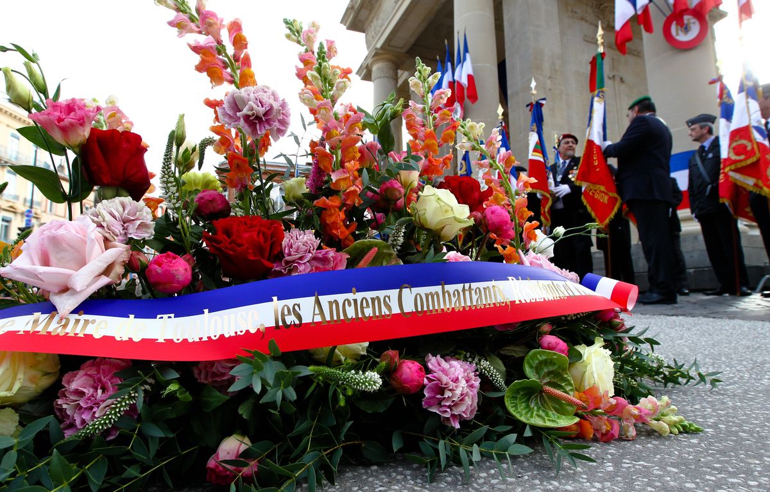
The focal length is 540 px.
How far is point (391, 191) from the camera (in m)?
1.64
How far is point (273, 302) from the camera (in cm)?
146.8
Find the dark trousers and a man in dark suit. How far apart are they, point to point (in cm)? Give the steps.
Dark trousers: pixel (656, 243), depth: about 446.5 cm
Man in dark suit: pixel (647, 193), depth: about 457.0 cm
Gap in the image plane: about 42.6 cm
Depth gap = 457.0 - 446.5 = 10.5 cm
Distance = sqrt(gap in the image plane^2 + depth gap^2) = sqrt(42.6^2 + 10.5^2) = 43.9 cm
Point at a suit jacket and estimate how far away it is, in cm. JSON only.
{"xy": [643, 160], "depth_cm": 462.6}
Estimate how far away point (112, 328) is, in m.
1.43
